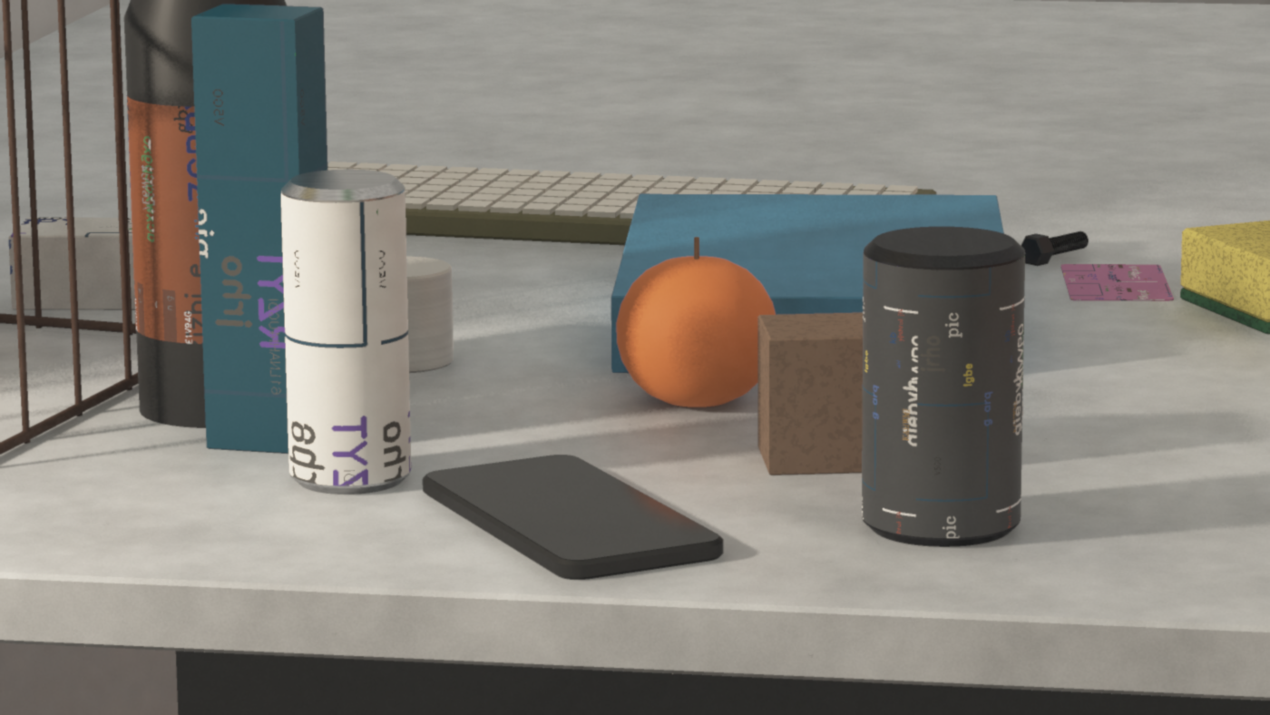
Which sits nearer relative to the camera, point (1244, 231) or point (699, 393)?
point (699, 393)

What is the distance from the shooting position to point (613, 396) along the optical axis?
181.8 cm

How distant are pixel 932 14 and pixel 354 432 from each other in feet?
4.602

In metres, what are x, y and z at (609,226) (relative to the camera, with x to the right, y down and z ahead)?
(-0.014, -0.073, 2.149)

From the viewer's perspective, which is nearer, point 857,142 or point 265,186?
point 265,186

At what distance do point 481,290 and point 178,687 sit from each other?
7.113 feet

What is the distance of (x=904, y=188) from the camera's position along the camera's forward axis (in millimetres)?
2217

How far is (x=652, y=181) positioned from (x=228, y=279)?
57.4cm

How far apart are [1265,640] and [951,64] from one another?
131.4cm

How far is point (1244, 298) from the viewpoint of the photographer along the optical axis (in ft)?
6.388

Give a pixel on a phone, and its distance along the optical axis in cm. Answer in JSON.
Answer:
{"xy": [572, 516], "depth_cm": 159.1}

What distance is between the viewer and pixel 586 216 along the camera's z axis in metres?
2.161

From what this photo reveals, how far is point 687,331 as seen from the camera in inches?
69.30

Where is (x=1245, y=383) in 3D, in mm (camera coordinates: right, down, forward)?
(292, 12, 1834)

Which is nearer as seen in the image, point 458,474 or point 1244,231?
point 458,474

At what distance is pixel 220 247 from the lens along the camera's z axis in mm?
1706

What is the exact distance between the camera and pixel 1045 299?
6.597 feet

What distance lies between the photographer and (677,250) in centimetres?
195.3
